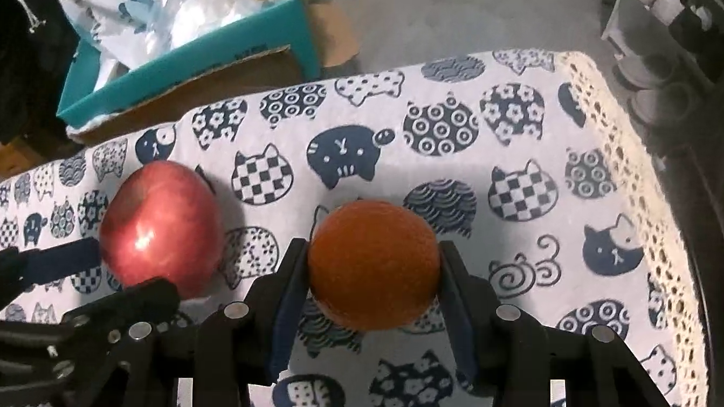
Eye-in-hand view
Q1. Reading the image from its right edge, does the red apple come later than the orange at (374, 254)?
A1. yes

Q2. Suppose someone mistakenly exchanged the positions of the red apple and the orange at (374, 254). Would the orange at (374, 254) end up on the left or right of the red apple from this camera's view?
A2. left

